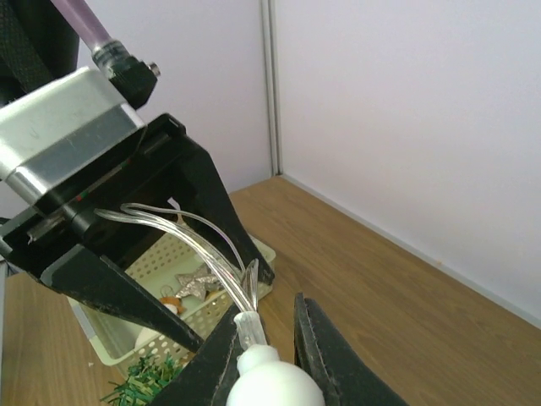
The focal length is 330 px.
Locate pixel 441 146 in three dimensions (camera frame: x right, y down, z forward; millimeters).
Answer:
(294, -100, 569)

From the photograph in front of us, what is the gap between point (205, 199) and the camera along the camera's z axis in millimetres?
166

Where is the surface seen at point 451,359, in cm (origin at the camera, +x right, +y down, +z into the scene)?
(25.9, 22.2, 47.0)

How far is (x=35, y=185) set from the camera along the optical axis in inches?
3.70

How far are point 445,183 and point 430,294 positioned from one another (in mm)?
199

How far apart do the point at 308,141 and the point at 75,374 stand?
0.693m

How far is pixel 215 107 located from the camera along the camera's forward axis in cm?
85.0

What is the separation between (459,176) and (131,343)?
1.995 feet

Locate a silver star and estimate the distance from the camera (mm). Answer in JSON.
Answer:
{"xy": [196, 282], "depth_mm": 608}

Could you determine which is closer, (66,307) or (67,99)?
(67,99)

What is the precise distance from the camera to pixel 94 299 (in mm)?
136

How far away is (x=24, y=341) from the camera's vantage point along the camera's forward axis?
0.543 meters

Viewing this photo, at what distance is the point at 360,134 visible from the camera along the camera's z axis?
0.716 m

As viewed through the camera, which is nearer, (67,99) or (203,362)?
(203,362)

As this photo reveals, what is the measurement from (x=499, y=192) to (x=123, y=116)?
576 mm

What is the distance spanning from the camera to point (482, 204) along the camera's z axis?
0.545 meters

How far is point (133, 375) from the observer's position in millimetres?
192

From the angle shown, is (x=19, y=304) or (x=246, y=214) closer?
(x=19, y=304)
